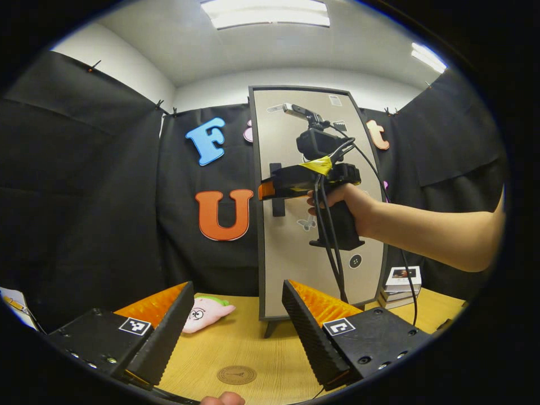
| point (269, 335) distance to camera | 44.9cm |
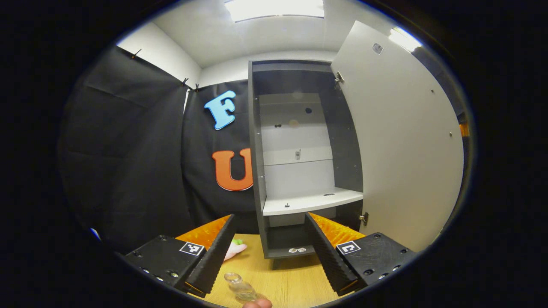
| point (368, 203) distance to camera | 33.3cm |
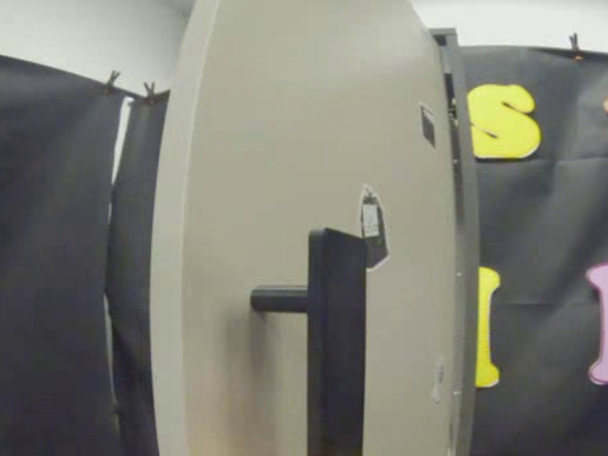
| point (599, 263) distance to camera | 74.7cm |
